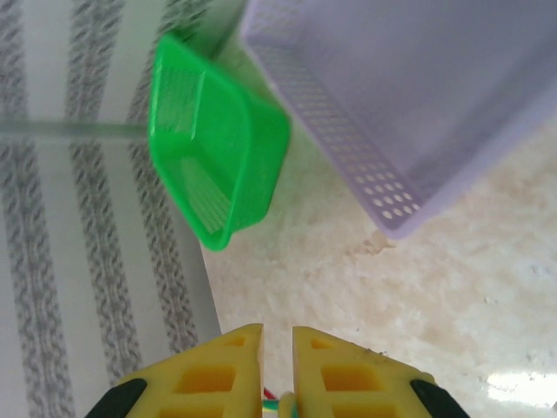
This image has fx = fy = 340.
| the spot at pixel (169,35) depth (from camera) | 0.584 m |
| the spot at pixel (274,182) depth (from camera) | 0.542 m |
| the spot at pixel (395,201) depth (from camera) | 0.328 m |
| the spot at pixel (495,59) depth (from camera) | 0.283 m |
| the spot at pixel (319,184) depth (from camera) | 0.474 m |
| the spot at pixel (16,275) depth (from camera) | 0.671 m |
